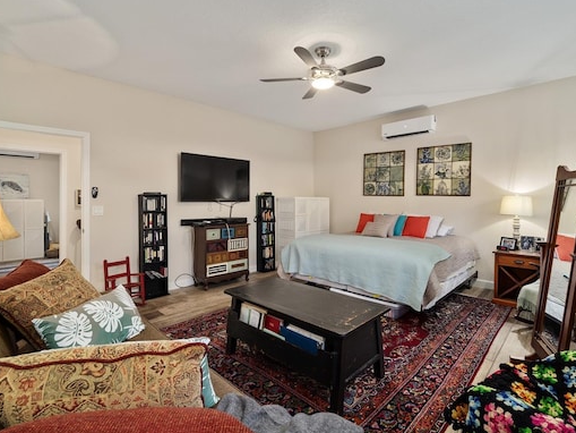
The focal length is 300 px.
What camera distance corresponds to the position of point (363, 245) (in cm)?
342

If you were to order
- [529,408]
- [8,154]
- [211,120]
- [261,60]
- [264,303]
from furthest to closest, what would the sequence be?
[8,154] → [211,120] → [261,60] → [264,303] → [529,408]

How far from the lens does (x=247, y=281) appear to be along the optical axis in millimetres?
4426

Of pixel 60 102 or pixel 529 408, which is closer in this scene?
pixel 529 408

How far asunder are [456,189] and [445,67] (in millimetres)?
1857

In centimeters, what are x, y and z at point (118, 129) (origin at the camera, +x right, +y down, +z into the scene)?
(-204, -105, 360)

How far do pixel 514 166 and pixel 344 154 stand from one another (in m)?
2.65

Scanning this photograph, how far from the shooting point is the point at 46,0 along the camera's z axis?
2103 millimetres

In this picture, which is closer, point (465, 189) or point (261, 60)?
point (261, 60)

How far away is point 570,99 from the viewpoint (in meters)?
3.33

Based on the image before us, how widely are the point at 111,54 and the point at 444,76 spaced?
347 cm

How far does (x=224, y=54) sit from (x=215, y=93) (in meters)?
1.07

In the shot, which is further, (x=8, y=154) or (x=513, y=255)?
(x=8, y=154)

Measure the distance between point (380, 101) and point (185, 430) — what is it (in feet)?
14.3

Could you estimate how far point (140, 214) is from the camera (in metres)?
3.77

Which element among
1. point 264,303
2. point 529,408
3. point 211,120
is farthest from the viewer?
point 211,120

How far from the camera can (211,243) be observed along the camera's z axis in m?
4.13

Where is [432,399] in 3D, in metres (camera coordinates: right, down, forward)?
(0.88, 1.10, 1.82)

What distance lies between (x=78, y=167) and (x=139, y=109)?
7.30 ft

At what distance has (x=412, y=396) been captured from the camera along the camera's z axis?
185cm

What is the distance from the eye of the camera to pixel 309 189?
240 inches

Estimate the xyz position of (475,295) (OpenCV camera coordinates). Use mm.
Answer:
(2343, 975, 3707)

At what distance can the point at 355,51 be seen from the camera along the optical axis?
273 centimetres
